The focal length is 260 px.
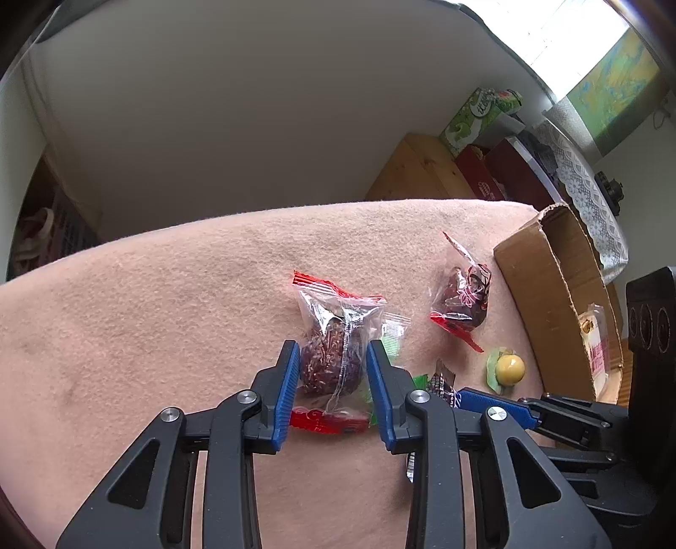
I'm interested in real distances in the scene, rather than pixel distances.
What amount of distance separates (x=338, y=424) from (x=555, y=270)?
0.199m

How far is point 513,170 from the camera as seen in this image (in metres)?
0.569

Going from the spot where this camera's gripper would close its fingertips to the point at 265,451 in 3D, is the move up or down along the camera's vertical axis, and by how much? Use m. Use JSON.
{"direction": "down", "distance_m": 0.019}

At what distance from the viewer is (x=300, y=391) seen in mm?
118

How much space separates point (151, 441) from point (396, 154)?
0.897 meters

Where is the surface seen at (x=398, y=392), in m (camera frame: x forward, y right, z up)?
(0.083, 0.023, -0.039)

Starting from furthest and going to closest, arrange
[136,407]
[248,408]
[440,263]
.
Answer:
1. [440,263]
2. [136,407]
3. [248,408]

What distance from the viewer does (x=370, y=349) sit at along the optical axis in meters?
0.113

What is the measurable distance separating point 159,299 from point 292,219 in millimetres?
97

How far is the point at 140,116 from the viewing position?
1.106 feet

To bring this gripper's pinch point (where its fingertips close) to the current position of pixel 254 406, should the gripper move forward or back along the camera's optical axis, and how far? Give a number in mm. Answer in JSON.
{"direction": "back", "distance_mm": 55}

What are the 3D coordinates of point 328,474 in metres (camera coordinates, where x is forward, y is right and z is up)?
(0.117, -0.002, -0.109)

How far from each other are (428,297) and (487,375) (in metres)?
0.082

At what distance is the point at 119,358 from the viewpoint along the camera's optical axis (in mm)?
103

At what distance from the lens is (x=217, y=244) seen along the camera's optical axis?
0.144 metres

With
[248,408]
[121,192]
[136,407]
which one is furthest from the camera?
[121,192]

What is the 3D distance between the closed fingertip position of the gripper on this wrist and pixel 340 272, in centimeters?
5.1

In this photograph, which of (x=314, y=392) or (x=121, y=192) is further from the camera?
(x=121, y=192)

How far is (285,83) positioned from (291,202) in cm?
47.6

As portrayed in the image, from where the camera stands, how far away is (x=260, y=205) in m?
0.824

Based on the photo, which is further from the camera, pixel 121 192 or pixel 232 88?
pixel 121 192

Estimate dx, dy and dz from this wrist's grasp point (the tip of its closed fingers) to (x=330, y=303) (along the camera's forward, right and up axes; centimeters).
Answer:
(0.2, -0.1, 2.3)

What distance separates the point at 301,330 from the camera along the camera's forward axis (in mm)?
142

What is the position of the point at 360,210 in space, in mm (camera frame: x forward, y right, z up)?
(185, 20, 51)

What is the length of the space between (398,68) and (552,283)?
58.4 cm

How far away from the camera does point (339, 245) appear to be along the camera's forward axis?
168mm

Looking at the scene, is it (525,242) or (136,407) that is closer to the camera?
(136,407)
